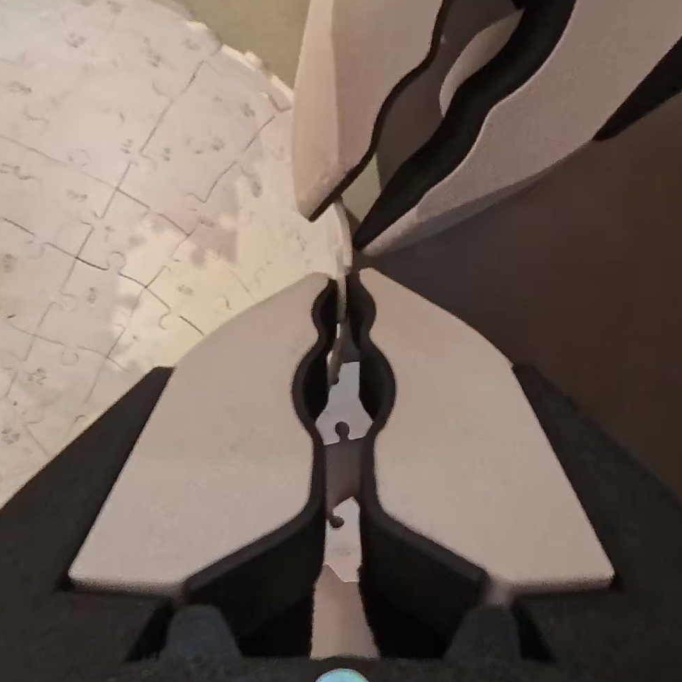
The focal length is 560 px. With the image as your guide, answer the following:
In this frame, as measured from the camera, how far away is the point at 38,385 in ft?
0.583

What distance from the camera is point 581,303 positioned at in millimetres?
195

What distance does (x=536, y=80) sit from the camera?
0.349 ft

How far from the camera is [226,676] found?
0.173ft

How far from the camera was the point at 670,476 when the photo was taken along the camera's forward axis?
199 mm

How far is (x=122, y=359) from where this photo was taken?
0.637ft

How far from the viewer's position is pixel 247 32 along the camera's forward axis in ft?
0.639

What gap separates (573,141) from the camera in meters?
0.114

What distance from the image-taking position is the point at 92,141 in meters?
0.163
